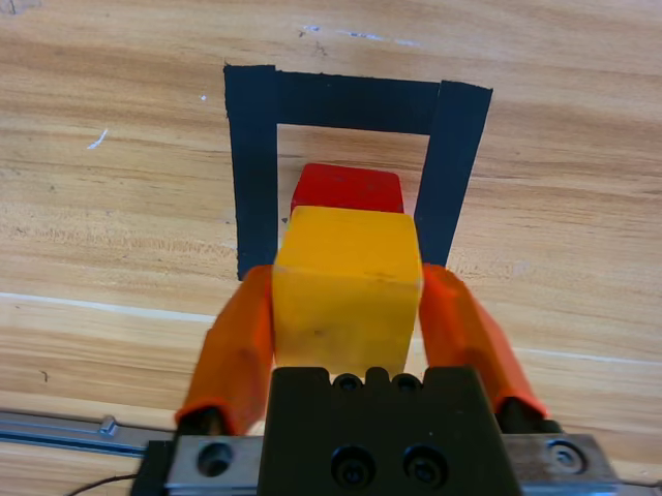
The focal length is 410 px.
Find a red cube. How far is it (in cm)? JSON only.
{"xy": [347, 188], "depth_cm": 15.3}
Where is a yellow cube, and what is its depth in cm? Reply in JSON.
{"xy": [347, 290], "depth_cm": 10.8}
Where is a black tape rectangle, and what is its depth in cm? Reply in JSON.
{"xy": [252, 186], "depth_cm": 18.2}
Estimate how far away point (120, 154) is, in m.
0.178
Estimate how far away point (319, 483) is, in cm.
6.2
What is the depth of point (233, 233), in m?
0.196
